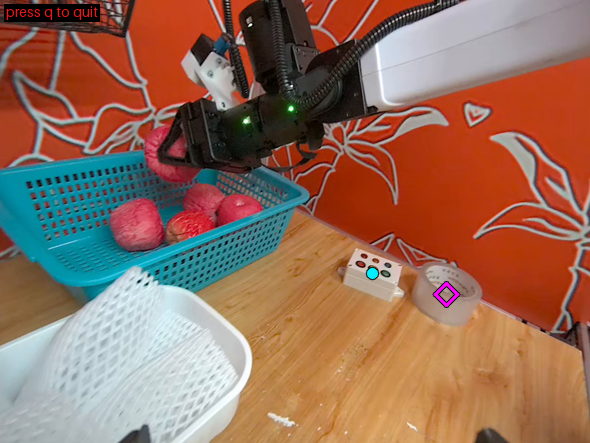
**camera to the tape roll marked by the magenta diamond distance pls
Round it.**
47 cm.

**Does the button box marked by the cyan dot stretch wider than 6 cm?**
Yes.

